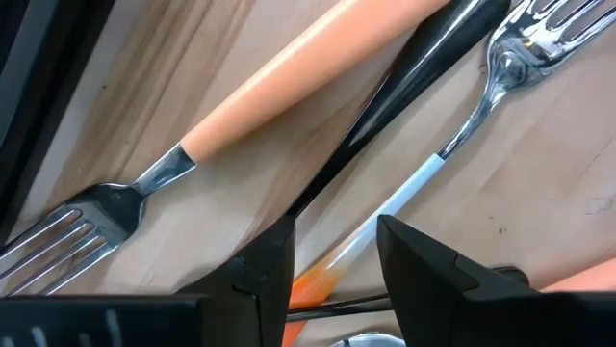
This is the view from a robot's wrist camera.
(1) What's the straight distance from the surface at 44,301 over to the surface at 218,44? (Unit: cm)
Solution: 8.4 centimeters
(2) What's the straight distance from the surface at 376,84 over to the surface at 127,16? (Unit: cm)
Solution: 8.1 centimeters
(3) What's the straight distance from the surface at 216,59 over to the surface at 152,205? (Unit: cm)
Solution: 5.7 centimeters
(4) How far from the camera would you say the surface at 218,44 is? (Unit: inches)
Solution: 3.9 inches
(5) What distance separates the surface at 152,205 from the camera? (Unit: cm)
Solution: 11.2 centimeters
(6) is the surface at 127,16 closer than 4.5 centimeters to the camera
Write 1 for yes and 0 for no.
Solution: 0
